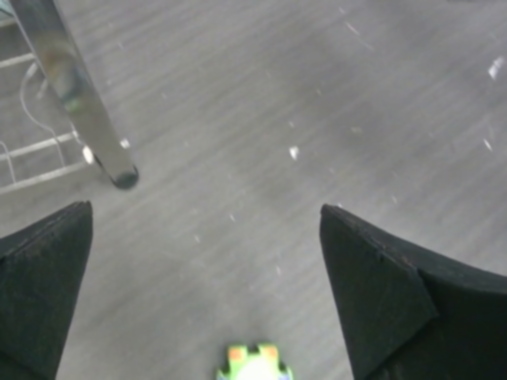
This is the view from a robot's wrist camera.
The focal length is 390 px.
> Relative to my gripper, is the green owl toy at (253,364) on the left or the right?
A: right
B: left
A
